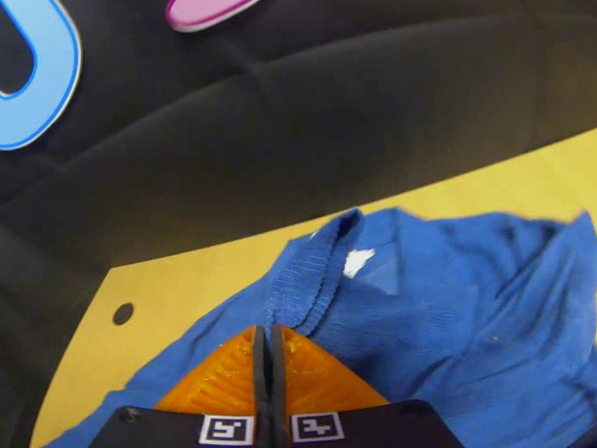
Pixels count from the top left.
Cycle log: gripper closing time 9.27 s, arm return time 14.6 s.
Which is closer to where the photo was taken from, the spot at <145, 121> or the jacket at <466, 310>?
The jacket at <466, 310>, by the look of it.

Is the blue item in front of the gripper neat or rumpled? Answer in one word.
Rumpled

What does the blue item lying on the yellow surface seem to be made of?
Soft fabric

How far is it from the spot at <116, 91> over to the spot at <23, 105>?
~166 millimetres

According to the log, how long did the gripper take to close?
9.27 s

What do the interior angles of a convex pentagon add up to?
The interior angles of a convex pentagon add up to 540 degrees.

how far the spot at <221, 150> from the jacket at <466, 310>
Best guess: 346 millimetres.

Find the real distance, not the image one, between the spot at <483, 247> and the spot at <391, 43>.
267 millimetres

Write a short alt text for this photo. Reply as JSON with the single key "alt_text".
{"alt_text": "A gripper with orange fingers over a rumpled blue garment on a yellow surface, with a black backdrop behind"}

